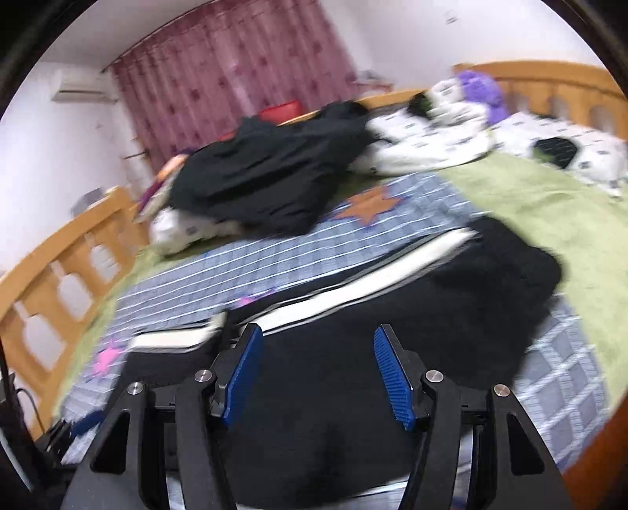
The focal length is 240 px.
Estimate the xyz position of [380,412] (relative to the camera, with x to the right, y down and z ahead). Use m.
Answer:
(0.054, 0.126, 0.178)

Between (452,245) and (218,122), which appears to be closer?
(452,245)

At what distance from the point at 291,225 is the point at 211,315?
246mm

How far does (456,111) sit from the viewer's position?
674 millimetres

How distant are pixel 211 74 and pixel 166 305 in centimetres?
237.9

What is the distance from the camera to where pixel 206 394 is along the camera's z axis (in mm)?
67

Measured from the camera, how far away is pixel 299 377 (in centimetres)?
23.4

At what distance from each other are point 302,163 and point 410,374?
51.5 cm

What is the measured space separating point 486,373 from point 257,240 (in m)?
0.530

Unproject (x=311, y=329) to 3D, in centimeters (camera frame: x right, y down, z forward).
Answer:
(-0.8, 7.3, 27.9)

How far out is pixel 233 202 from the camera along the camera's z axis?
21.51 inches

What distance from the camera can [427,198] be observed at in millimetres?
423

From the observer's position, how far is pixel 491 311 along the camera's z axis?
18.2 cm

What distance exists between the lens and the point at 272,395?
0.225m

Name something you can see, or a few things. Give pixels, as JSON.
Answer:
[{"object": "headboard", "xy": [557, 90]}, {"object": "wooden bed rail", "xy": [59, 275]}]

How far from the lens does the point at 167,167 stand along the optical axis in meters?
0.706

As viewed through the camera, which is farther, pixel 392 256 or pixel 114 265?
pixel 114 265

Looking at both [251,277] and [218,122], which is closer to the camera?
[251,277]
